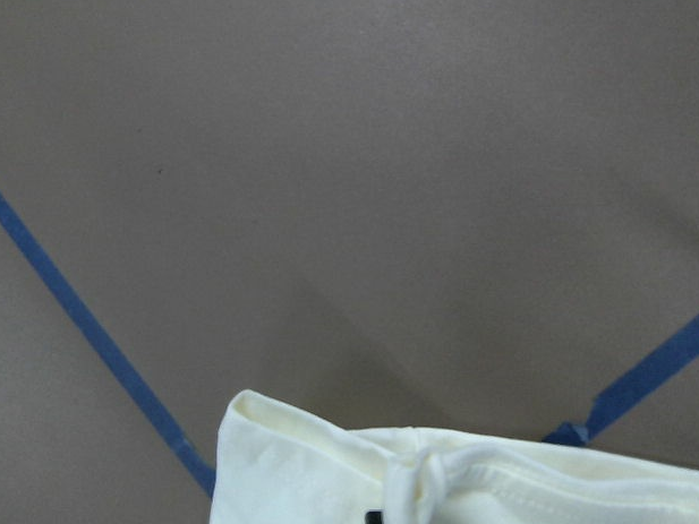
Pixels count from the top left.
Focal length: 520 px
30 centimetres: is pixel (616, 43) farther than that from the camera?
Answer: No
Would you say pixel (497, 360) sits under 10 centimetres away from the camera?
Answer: No
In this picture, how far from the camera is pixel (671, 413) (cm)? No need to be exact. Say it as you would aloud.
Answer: Seventeen centimetres
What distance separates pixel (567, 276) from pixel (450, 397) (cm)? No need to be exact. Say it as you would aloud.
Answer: Six centimetres
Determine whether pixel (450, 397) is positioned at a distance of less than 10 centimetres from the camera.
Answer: No
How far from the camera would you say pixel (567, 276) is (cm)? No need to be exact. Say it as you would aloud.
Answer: Eighteen centimetres
